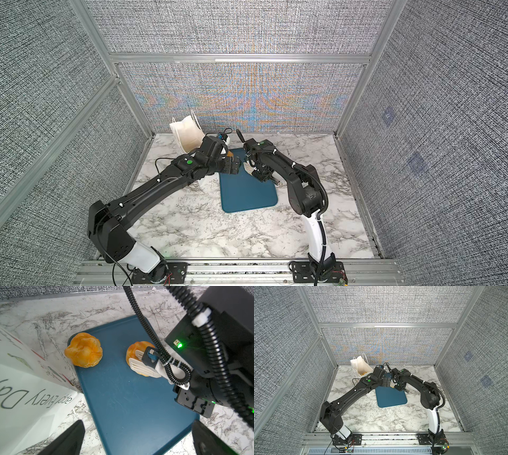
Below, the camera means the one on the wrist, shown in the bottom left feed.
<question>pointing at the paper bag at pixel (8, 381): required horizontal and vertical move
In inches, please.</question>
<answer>4.1 inches to the left and 1.4 inches up.</answer>
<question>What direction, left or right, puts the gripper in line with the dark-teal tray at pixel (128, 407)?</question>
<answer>Left.</answer>
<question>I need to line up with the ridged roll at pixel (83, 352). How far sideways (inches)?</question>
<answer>5.1 inches to the left.</answer>
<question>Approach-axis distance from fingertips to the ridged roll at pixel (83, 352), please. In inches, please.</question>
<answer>7.7 inches.</answer>
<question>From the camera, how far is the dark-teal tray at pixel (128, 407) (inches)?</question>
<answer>11.8 inches.</answer>
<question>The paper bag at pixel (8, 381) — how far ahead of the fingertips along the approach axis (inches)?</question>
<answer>0.6 inches.</answer>
